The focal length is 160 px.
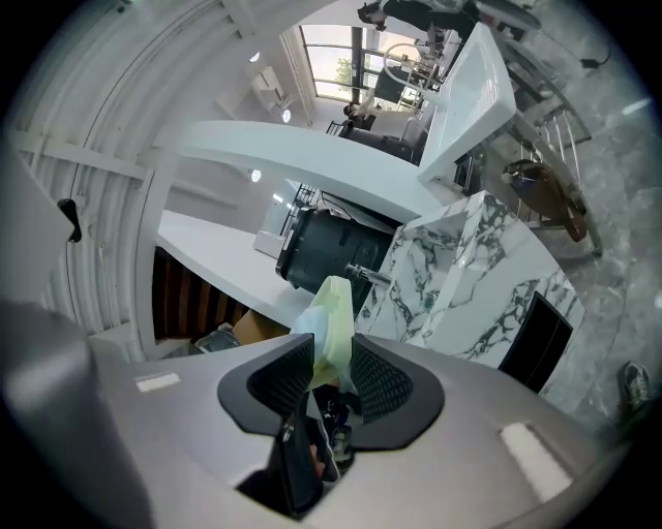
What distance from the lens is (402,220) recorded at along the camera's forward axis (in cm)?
76.9

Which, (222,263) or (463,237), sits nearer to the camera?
(463,237)

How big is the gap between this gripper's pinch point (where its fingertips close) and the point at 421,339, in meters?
0.18

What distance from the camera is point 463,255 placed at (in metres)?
0.18

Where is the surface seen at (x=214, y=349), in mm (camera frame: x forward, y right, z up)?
(1208, -1159, -893)

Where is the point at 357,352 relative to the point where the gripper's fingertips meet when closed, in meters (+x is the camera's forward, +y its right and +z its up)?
(-0.010, 0.024, -0.011)

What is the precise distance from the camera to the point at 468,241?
7.17 inches

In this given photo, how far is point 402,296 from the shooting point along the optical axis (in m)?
0.51

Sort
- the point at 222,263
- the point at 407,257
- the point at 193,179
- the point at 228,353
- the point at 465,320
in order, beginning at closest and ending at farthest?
the point at 228,353 < the point at 465,320 < the point at 407,257 < the point at 222,263 < the point at 193,179

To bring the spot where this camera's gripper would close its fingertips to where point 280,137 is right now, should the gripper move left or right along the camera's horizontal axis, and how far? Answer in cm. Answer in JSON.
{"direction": "left", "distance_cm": 23.7}

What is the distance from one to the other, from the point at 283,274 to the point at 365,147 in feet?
2.73

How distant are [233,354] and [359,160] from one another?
2.389 feet

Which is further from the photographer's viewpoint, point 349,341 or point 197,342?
point 197,342

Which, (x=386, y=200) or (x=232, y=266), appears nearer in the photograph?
(x=386, y=200)

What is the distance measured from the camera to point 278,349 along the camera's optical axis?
78 millimetres

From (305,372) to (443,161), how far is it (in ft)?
2.06

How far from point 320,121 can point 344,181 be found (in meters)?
6.48

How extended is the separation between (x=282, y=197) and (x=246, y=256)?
4.33m

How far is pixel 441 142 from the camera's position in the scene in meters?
0.40

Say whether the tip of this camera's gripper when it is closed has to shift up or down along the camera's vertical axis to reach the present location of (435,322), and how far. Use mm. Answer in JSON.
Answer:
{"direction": "down", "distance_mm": 36}

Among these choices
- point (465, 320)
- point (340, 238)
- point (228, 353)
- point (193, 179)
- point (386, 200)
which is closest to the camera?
point (228, 353)

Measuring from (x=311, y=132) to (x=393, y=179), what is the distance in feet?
1.42

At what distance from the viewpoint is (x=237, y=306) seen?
2.18m

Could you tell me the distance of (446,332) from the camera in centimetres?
18.2

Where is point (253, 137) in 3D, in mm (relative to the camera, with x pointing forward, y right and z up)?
(632, -398, 626)

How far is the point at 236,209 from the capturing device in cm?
522.2

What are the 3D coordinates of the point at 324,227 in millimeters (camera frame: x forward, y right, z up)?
(951, -46, 198)
